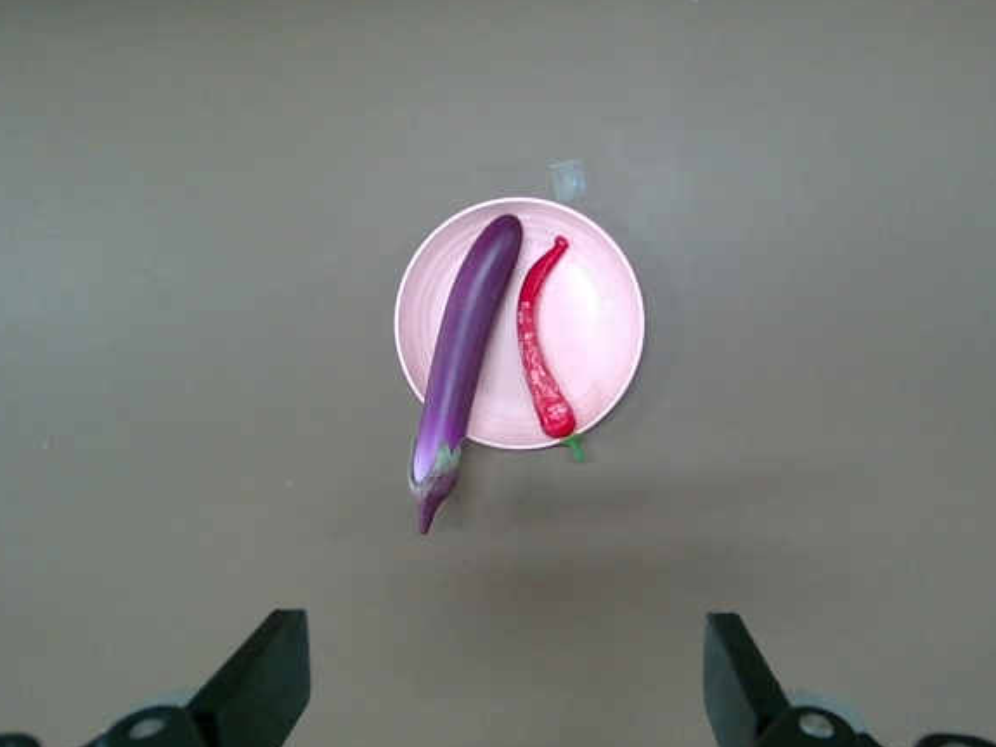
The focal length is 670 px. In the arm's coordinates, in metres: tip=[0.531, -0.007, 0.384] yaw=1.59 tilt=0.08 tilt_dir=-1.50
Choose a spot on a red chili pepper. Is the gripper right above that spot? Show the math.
Red chili pepper: at (555, 413)
Spot straight below the gripper: (577, 407)
Gap right in the picture ≈ -0.016 m
Gap up in the picture ≈ -0.001 m
Picture right, in the arm's axes = (cos(yaw), sin(yaw)) = (cos(1.59), sin(1.59)) = (-0.019, 1.000)
Picture up, in the arm's axes = (-sin(yaw), cos(yaw)) = (-1.000, -0.019)
Move = gap right · picture right + gap up · picture up = -0.016 · (-0.019, 1.000) + (-0.001) · (-1.000, -0.019) = (0.001, -0.016) m
Goal = tip + move = (0.531, -0.007) + (0.001, -0.016) = (0.532, -0.023) m
Length of the move = √(0.001² + (-0.016)²) = 0.016 m
Lined up (within 0.02 m)? 0.016 < 0.02, so yes
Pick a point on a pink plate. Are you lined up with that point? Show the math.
Pink plate: at (589, 309)
Spot straight below the gripper: (577, 407)
Gap right in the picture ≈ 0.010 m
Gap up in the picture ≈ 0.078 m
Picture right, in the arm's axes = (cos(yaw), sin(yaw)) = (cos(1.59), sin(1.59)) = (-0.019, 1.000)
Picture up, in the arm's axes = (-sin(yaw), cos(yaw)) = (-1.000, -0.019)
Move = gap right · picture right + gap up · picture up = 0.010 · (-0.019, 1.000) + 0.078 · (-1.000, -0.019) = (-0.078, 0.009) m
Goal = tip + move = (0.531, -0.007) + (-0.078, 0.009) = (0.453, 0.002) m
Length of the move = √((-0.078)² + 0.009²) = 0.079 m
Lined up (within 0.02 m)? 0.079 ≥ 0.02, so no
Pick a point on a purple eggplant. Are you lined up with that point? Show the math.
Purple eggplant: at (482, 279)
Spot straight below the gripper: (577, 407)
Gap right in the picture ≈ -0.070 m
Gap up in the picture ≈ 0.102 m
Picture right, in the arm's axes = (cos(yaw), sin(yaw)) = (cos(1.59), sin(1.59)) = (-0.019, 1.000)
Picture up, in the arm's axes = (-sin(yaw), cos(yaw)) = (-1.000, -0.019)
Move = gap right · picture right + gap up · picture up = -0.070 · (-0.019, 1.000) + 0.102 · (-1.000, -0.019) = (-0.101, -0.072) m
Goal = tip + move = (0.531, -0.007) + (-0.101, -0.072) = (0.430, -0.079) m
Length of the move = √((-0.101)² + (-0.072)²) = 0.124 m
Lined up (within 0.02 m)? 0.124 ≥ 0.02, so no
